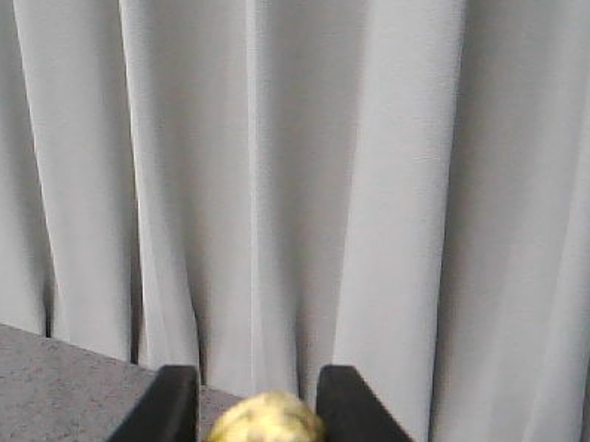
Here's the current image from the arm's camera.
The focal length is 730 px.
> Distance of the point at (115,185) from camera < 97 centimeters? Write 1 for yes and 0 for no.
1
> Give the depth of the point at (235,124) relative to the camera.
65.8 centimeters
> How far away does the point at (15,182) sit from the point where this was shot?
83.3 centimeters
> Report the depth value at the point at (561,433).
64.0 centimeters
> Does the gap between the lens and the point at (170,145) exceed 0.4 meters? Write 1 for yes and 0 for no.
1
